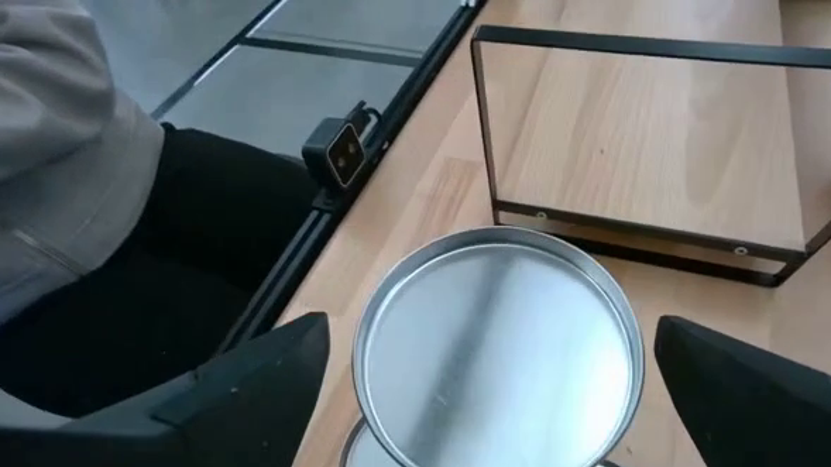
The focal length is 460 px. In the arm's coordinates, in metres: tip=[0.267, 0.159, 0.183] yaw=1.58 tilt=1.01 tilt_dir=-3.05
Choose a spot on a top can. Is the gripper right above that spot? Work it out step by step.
Top can: pixel (494, 373)
Spot straight below the gripper: (498, 341)
Offset right in the picture ≈ -0.001 m
Offset up in the picture ≈ -0.008 m
Picture right, in the arm's axes = (cos(yaw), sin(yaw)) = (cos(1.58), sin(1.58)) = (-0.009, 1.000)
Picture up, in the arm's axes = (-sin(yaw), cos(yaw)) = (-1.000, -0.009)
Move = offset right * picture right + offset up * picture up = -0.001 * (-0.009, 1.000) + (-0.008) * (-1.000, -0.009) = (0.008, -0.001) m
Target = tip + move = (0.267, 0.159) + (0.008, -0.001) = (0.275, 0.158) m
Distance to move = sqrt(0.008^2 + (-0.001)^2) = 0.008 m
Lined up (within 0.02 m)? 0.008 < 0.02, so yes
